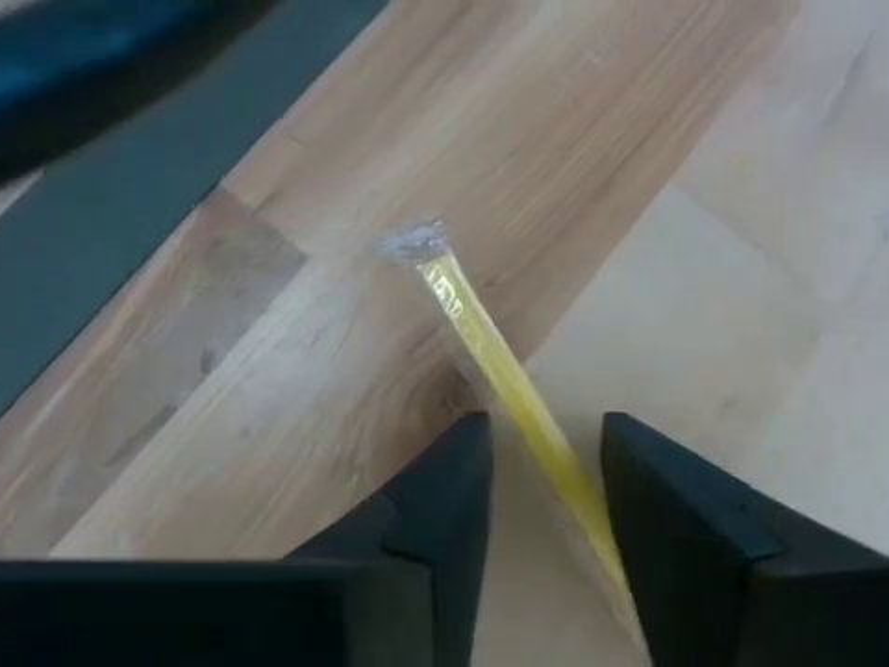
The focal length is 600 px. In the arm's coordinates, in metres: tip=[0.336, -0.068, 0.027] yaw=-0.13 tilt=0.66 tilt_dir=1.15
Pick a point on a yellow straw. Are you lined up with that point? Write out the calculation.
Yellow straw: pixel (510, 401)
Going straight down, the gripper lands at: (550, 443)
Gap right in the image ≈ -0.010 m
Gap up in the image ≈ 0.006 m
Image right, in the arm's axes = (cos(yaw), sin(yaw)) = (cos(-0.13), sin(-0.13)) = (0.992, -0.130)
Image up, in the arm's axes = (-sin(yaw), cos(yaw)) = (0.130, 0.992)
Move = gap right * image right + gap up * image up = -0.010 * (0.992, -0.130) + 0.006 * (0.130, 0.992) = (-0.009, 0.007) m
Goal = tip + move = (0.336, -0.068) + (-0.009, 0.007) = (0.327, -0.061) m
Distance to move = sqrt((-0.009)^2 + 0.007^2) = 0.011 m
Lined up (within 0.02 m)? 0.011 < 0.02, so yes
